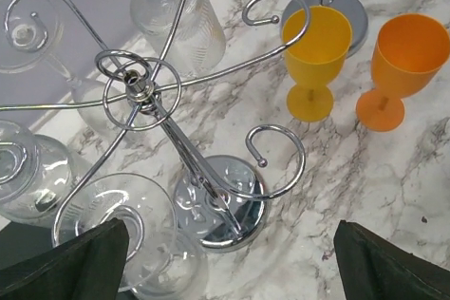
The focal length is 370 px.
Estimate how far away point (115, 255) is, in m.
0.139
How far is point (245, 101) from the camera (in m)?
0.614
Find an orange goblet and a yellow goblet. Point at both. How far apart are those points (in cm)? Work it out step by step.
Orange goblet: at (413, 41), depth ~ 46.5 cm
Yellow goblet: at (308, 66), depth ~ 44.2 cm
Offset in the image plane ~ 14.3 cm
Depth offset = 46.5 - 44.2 = 2.3 cm
Straight-line distance = sqrt(offset in the image plane**2 + depth offset**2) = sqrt(14.3**2 + 2.3**2) = 14.5 cm
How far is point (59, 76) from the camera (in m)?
0.628
